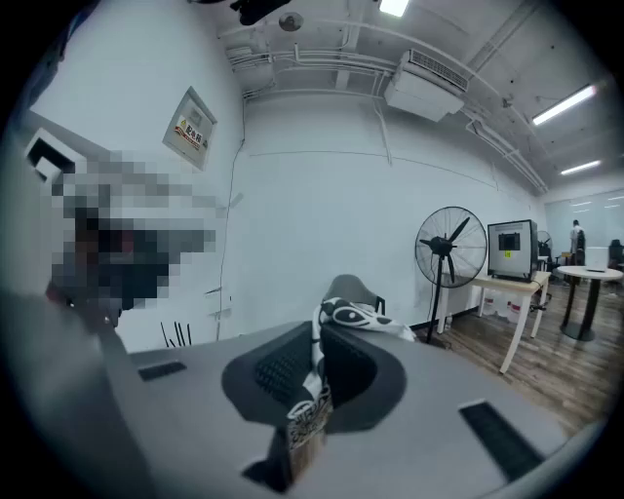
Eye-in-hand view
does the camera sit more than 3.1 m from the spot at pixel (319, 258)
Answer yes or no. No.
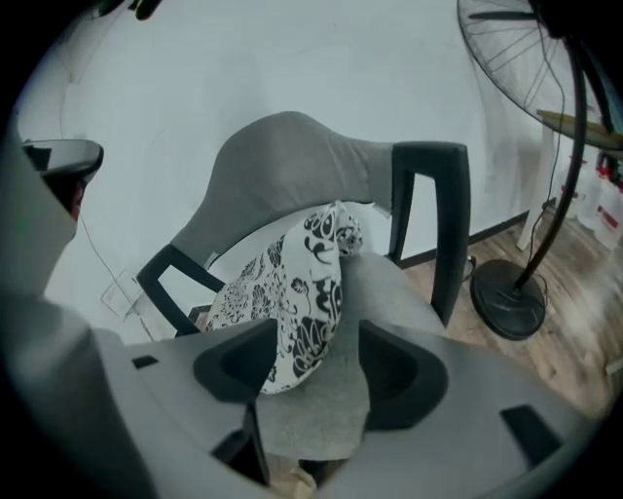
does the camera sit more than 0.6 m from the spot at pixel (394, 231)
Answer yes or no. No.
